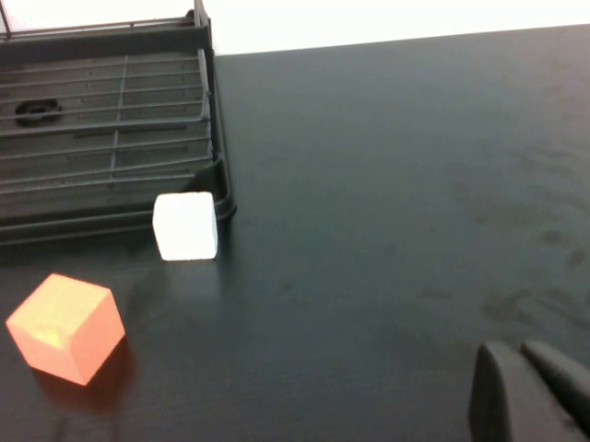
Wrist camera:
the spot at (306,251) vs the spot at (462,364) nearer = spot at (462,364)
3D distance between the spot at (462,364) and the spot at (306,251) (centimetres) = 12.5
the spot at (77,262) observed depth (centimetres) = 37.3
the spot at (344,178) minus the spot at (460,246) depth (centimetres) = 6.1
the spot at (252,345) depth (centimetres) = 32.2
the spot at (460,246) to the spot at (51,312) straight line (centimetres) = 26.1
range the spot at (252,345) to the spot at (77,262) (centimetres) = 13.7
